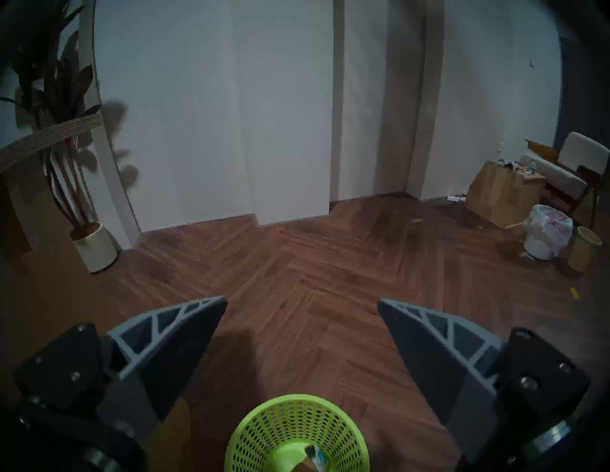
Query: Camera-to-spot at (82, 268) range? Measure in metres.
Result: 0.30
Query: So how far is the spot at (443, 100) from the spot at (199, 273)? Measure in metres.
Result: 1.90
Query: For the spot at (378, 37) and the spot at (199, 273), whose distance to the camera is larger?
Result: spot at (378, 37)
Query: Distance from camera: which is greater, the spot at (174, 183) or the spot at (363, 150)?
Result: spot at (363, 150)
